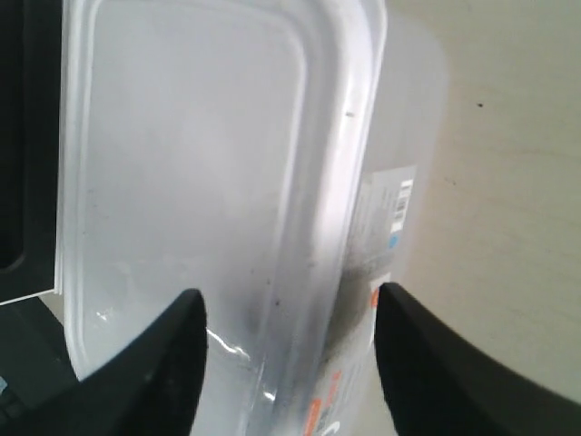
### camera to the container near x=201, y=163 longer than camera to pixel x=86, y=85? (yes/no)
No.

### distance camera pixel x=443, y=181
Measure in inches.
5.7 in.

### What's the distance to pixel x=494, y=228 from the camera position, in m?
0.137 m.

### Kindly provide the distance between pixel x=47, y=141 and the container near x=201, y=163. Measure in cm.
22.9 cm.

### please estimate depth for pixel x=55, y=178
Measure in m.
0.324 m.

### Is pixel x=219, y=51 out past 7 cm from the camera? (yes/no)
Yes.

